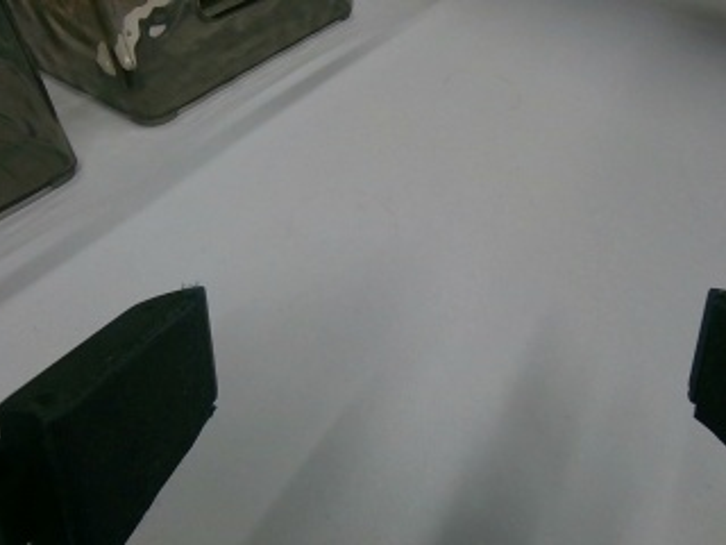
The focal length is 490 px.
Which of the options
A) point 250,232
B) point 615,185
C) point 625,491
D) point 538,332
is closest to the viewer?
point 625,491

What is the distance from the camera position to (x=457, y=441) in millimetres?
134

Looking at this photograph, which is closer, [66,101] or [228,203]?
[228,203]

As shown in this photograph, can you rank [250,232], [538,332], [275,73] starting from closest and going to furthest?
[538,332] → [250,232] → [275,73]

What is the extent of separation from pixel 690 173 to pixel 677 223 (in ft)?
0.130

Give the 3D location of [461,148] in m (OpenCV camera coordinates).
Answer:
(0.044, -0.055, 0.215)

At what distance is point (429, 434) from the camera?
0.442 feet

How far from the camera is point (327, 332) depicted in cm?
15.4

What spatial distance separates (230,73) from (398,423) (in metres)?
0.176

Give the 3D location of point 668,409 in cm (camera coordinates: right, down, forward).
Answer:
(9.3, 4.2, 14.2)

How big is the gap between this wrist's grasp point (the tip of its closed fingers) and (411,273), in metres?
0.058

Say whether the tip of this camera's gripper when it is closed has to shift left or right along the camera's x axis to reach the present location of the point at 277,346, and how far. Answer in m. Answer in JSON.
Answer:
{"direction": "left", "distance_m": 0.045}

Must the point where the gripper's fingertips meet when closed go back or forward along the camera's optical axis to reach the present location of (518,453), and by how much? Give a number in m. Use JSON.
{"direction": "forward", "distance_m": 0.020}

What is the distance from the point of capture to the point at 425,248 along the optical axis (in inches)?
7.00

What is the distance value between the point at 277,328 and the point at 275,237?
0.037 meters

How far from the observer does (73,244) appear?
0.170 meters

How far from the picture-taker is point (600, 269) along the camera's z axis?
0.577ft

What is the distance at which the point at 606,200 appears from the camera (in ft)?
0.655

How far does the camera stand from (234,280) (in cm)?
16.4

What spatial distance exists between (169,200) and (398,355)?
0.102m

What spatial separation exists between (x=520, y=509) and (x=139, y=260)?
0.452 ft

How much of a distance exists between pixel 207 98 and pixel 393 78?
9.0 cm

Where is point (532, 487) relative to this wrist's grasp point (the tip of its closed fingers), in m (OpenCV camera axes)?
(0.025, 0.049, 0.015)

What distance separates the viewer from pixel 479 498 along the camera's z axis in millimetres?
125

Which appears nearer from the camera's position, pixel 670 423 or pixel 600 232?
pixel 670 423

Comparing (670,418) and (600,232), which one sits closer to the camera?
(670,418)

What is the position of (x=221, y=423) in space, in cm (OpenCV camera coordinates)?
(-3.7, 4.0, 13.4)
